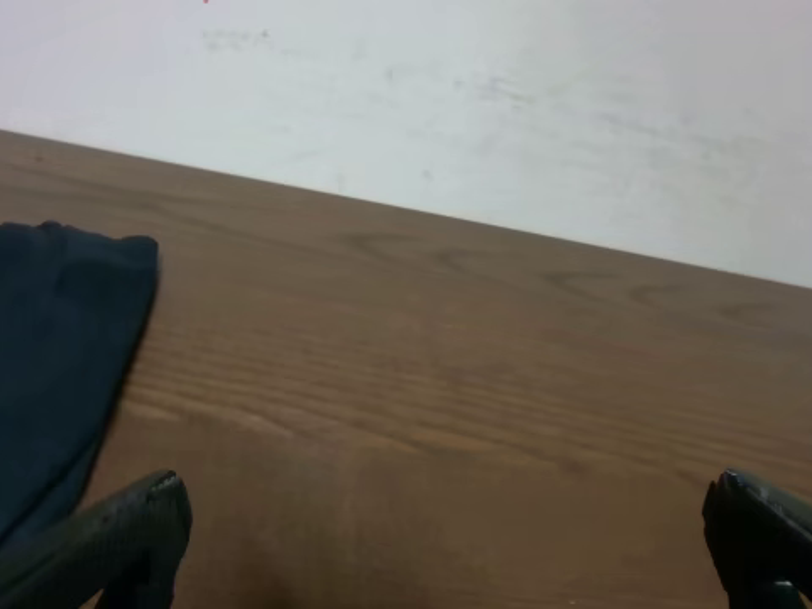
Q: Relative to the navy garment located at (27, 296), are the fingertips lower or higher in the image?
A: lower
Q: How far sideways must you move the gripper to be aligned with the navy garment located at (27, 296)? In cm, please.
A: left by 26.3 cm
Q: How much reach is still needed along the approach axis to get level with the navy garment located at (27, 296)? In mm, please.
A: about 234 mm
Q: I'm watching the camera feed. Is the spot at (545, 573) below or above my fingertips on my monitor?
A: below
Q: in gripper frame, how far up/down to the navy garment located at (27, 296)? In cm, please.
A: down by 7.2 cm
